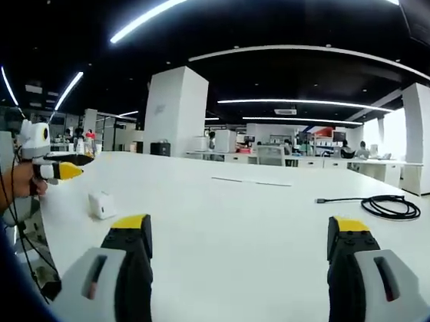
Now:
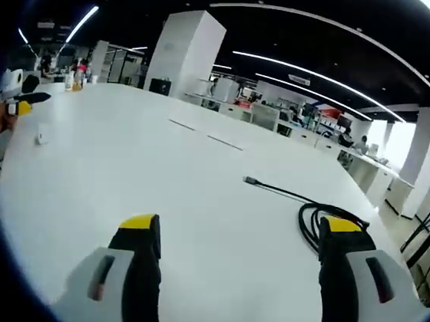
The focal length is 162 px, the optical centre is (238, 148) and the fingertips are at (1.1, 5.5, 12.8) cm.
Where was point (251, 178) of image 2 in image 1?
[320, 199]
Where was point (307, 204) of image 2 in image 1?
[363, 200]
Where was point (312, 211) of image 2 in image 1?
[368, 202]
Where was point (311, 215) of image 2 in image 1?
[370, 204]
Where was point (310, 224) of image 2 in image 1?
[373, 208]
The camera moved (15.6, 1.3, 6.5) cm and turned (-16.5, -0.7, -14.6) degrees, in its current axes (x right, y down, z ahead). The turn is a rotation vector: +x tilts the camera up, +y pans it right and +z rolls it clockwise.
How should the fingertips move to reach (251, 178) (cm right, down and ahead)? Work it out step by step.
Match in image 1: (320, 199)
Lens distortion: too large to triangulate
Estimated depth ≈ 30.4 cm
Right of the camera = (x − centre x) × depth ÷ focal length = (251 − 238) × 30.4 ÷ 162 = 2.4 cm
Down from the camera = (y − centre y) × depth ÷ focal length = (178 − 148) × 30.4 ÷ 162 = 5.6 cm
Offset = (right, down, depth) − fingertips = (2.4, 5.6, 30.4) − (1.1, 5.5, 12.8) = (1.3, 0.1, 17.6) cm
If I closed now, would that point be between the fingertips? no
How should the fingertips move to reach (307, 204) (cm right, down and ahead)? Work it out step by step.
Match in image 1: (363, 200)
Lens distortion: too large to triangulate
Estimated depth ≈ 26.3 cm
Right of the camera ≈ 12.5 cm
Down from the camera ≈ 10.2 cm
Offset = (right, down, depth) − fingertips = (12.5, 10.2, 26.3) − (1.1, 5.5, 12.8) = (11.4, 4.7, 13.5) cm
If I closed now, would that point be between the fingertips? no
